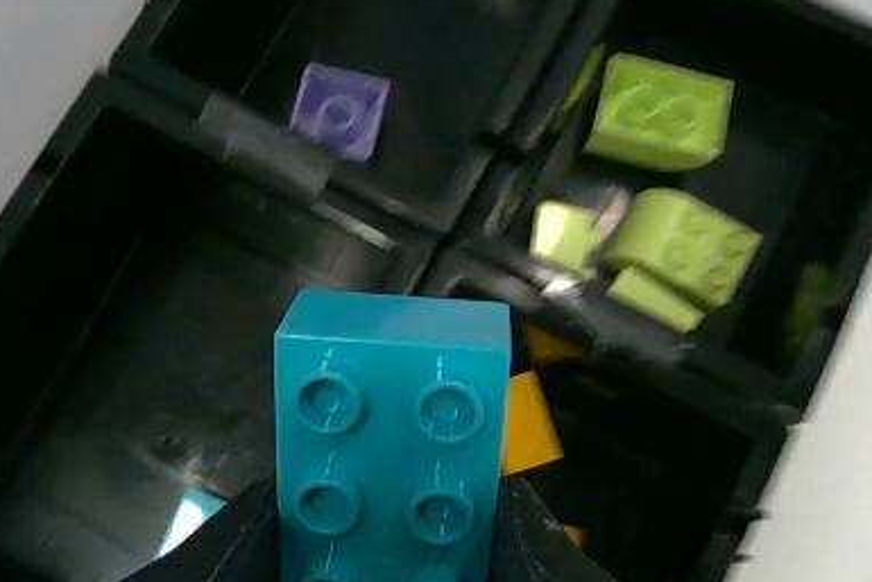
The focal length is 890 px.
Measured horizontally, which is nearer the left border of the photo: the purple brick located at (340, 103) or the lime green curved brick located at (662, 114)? the purple brick
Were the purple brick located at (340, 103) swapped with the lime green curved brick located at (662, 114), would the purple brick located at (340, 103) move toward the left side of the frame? no
